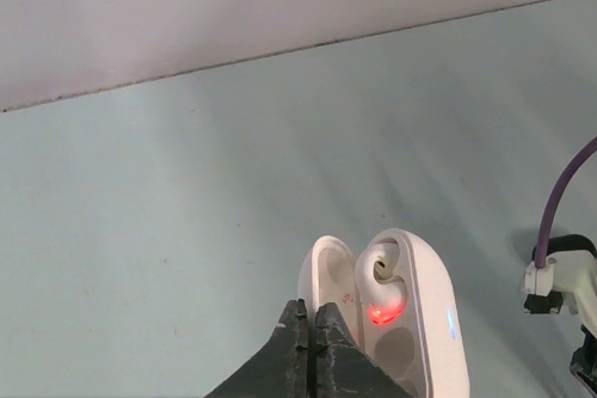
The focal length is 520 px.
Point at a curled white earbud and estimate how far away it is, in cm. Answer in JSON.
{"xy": [382, 285], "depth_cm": 15.1}
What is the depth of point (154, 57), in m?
0.561
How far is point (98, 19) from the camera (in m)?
0.501
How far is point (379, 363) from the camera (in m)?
0.144
